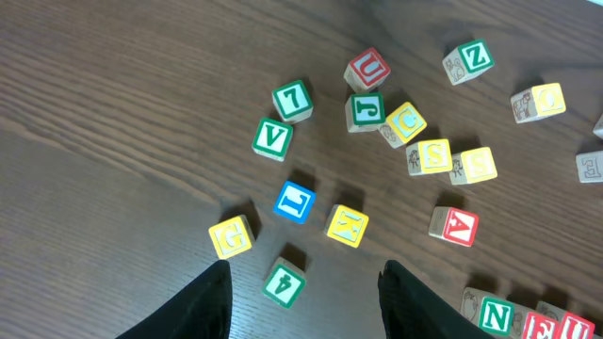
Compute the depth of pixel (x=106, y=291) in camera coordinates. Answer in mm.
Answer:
286
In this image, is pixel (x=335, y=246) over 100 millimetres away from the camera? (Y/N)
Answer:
Y
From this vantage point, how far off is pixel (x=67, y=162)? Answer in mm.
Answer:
296
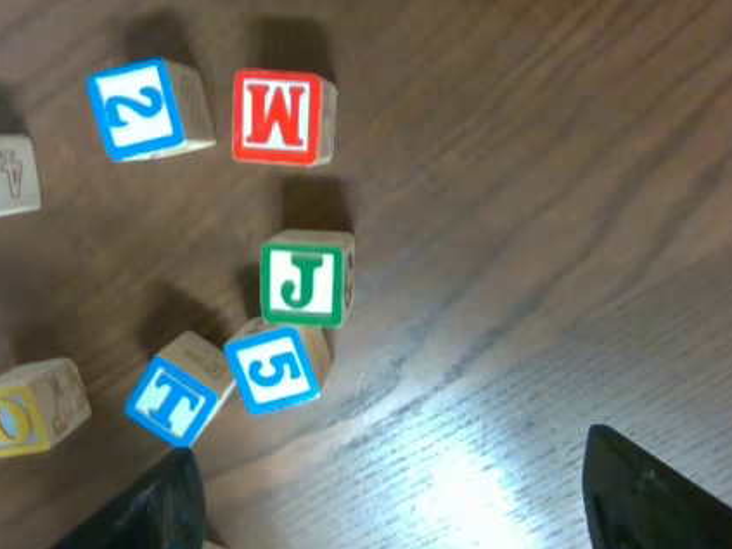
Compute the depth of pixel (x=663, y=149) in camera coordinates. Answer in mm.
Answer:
207
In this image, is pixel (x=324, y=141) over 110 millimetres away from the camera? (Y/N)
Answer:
Y
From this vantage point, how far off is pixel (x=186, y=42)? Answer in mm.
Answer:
220
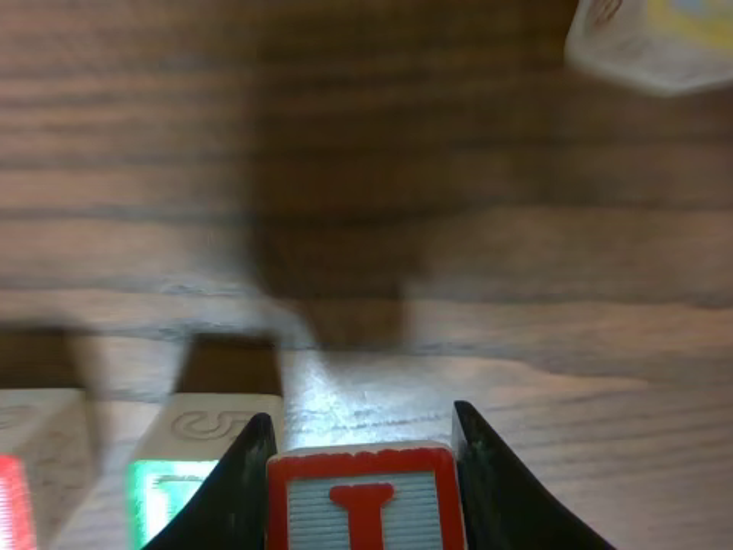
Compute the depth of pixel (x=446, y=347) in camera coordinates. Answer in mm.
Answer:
130
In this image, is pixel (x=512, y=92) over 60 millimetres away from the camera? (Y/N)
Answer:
Y
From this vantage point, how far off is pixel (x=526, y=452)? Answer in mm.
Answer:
138
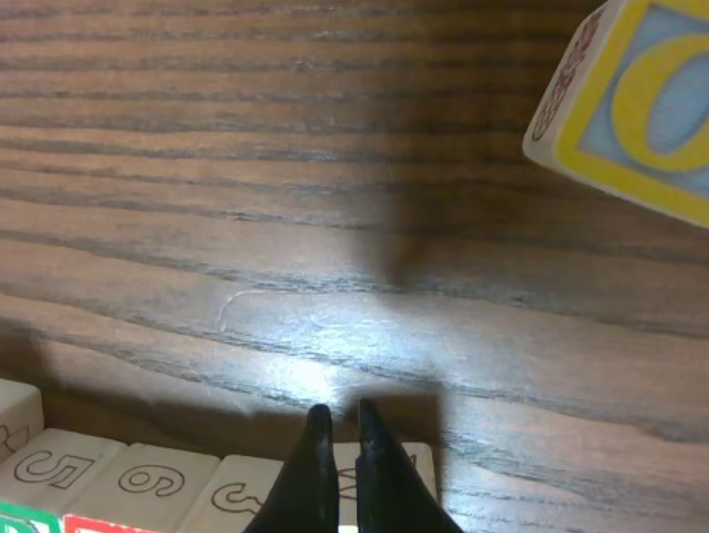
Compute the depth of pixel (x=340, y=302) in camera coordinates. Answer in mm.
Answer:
126
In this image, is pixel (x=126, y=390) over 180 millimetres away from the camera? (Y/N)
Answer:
N
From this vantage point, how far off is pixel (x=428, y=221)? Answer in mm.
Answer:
117
